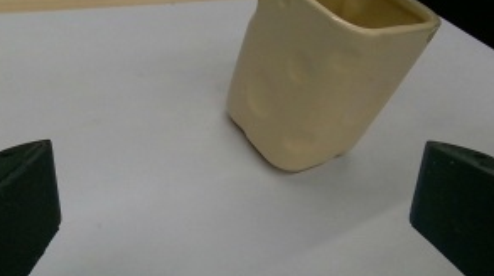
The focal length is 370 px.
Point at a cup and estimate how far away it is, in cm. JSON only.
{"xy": [341, 32], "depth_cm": 17.4}
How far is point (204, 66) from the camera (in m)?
0.32
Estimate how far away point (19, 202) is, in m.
0.07
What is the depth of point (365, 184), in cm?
25.8
